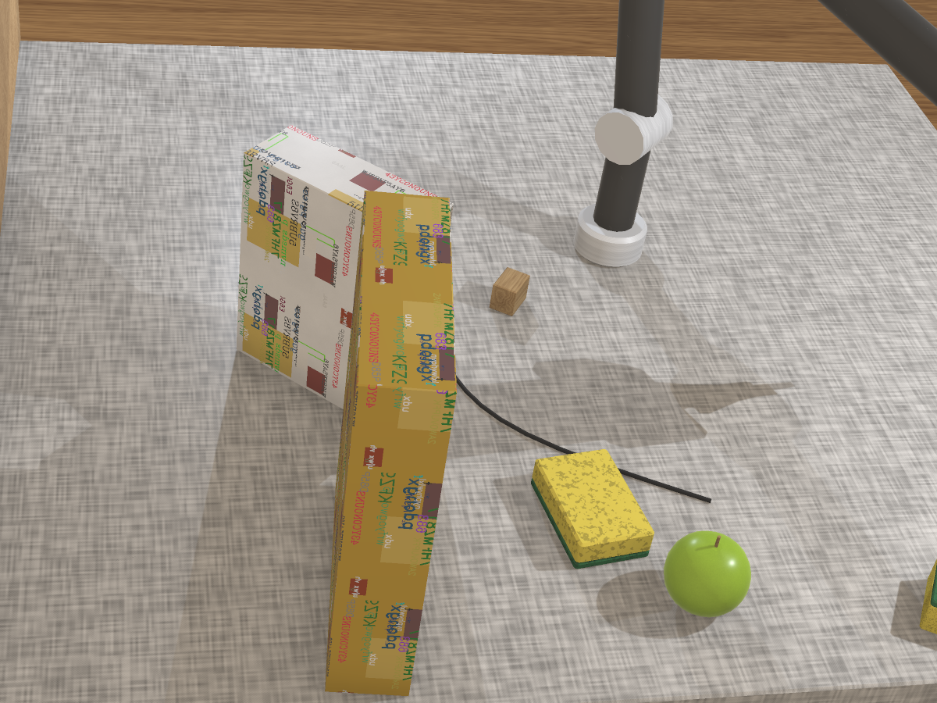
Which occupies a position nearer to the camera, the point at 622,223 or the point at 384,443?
the point at 384,443

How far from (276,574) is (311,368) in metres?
0.21

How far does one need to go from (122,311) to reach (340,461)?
33.7 cm

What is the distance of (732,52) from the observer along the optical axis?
3.36 m

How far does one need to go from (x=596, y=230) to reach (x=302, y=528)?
1.523 ft

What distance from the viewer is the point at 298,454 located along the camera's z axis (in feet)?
4.04

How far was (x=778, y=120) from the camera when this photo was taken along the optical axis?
5.743ft

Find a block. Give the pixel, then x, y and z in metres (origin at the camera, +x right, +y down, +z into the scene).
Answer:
(509,291), at (0.037, -0.054, 1.389)

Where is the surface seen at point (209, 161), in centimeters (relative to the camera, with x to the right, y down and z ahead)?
(-26.0, -19.1, 154.1)

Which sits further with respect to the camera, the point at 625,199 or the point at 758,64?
the point at 758,64

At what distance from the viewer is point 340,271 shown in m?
1.20

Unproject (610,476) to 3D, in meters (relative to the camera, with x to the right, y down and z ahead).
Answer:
(0.112, 0.099, 1.216)

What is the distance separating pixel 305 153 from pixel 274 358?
0.620 ft

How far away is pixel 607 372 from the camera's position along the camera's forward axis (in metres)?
1.36

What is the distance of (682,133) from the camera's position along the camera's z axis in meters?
1.70

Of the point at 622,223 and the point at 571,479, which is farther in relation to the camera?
the point at 622,223

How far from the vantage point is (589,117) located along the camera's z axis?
67.03 inches

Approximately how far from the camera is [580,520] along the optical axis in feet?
3.85
